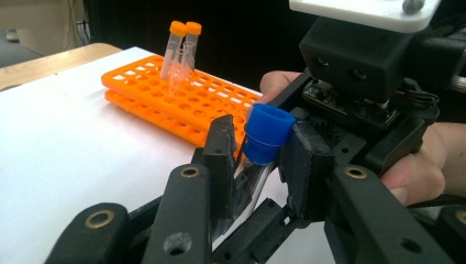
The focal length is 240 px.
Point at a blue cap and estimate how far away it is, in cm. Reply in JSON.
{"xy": [269, 124], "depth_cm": 8.7}
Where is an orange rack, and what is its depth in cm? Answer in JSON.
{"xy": [208, 98], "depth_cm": 33.8}
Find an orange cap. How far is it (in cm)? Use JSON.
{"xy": [177, 26], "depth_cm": 30.6}
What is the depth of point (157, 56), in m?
0.411
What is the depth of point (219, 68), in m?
1.165
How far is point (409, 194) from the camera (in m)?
0.101
